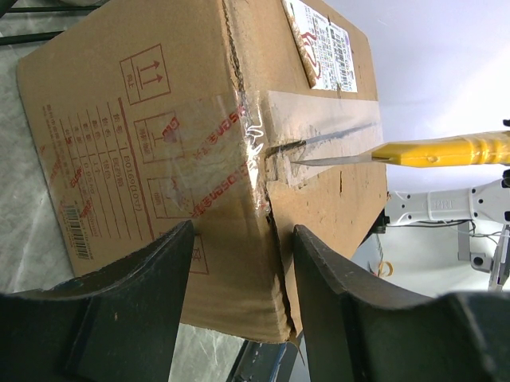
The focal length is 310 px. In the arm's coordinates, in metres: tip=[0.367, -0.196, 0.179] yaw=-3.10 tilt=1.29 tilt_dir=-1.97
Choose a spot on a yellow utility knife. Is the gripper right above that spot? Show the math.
Yellow utility knife: pixel (484, 147)
Where the gripper would land: (241, 229)
Error right in the picture ≈ -0.002 m
Error up in the picture ≈ 0.023 m
Picture right, in the arm's axes = (cos(yaw), sin(yaw)) = (cos(-3.10), sin(-3.10)) = (-0.999, -0.042)
Picture up, in the arm's axes = (-sin(yaw), cos(yaw)) = (0.042, -0.999)
Move = error right × picture right + error up × picture up = -0.002 × (-0.999, -0.042) + 0.023 × (0.042, -0.999) = (0.003, -0.023) m
New position = tip + move = (0.367, -0.196) + (0.003, -0.023) = (0.370, -0.219) m
Length of the move = √(0.003² + (-0.023)²) = 0.023 m
Lined up (within 0.02 m)? 0.023 ≥ 0.02, so no
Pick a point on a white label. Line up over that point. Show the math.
White label: pixel (327, 43)
Where the gripper would land: (241, 229)
Error right in the picture ≈ 0.075 m
Error up in the picture ≈ 0.137 m
Picture right, in the arm's axes = (cos(yaw), sin(yaw)) = (cos(-3.10), sin(-3.10)) = (-0.999, -0.042)
Picture up, in the arm's axes = (-sin(yaw), cos(yaw)) = (0.042, -0.999)
Move = error right × picture right + error up × picture up = 0.075 × (-0.999, -0.042) + 0.137 × (0.042, -0.999) = (-0.069, -0.140) m
New position = tip + move = (0.367, -0.196) + (-0.069, -0.140) = (0.298, -0.336) m
Length of the move = √((-0.069)² + (-0.140)²) = 0.156 m
Lined up already (within 0.02 m)? 0.156 ≥ 0.02, so no
